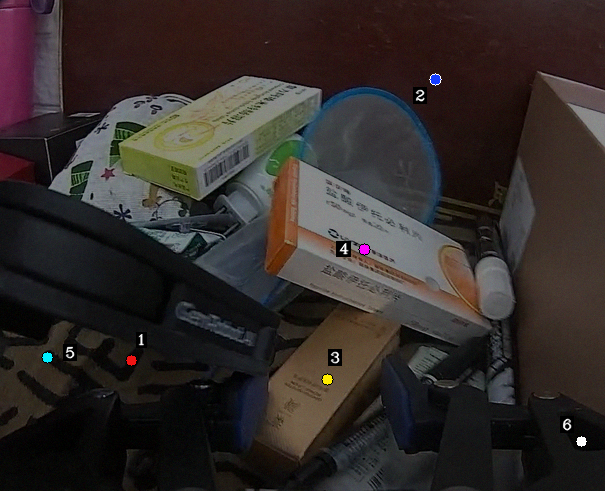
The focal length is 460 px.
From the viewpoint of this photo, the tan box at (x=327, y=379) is 7 inches away.
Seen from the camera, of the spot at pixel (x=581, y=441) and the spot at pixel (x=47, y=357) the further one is the spot at pixel (x=47, y=357).
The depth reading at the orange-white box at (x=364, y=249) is 8 inches.
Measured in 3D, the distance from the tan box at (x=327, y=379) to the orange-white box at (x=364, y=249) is 2 inches.
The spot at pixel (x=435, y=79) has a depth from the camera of 12 inches.
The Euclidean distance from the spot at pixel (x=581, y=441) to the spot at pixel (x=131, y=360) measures 7 inches.
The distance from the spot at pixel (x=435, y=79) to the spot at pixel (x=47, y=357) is 11 inches.
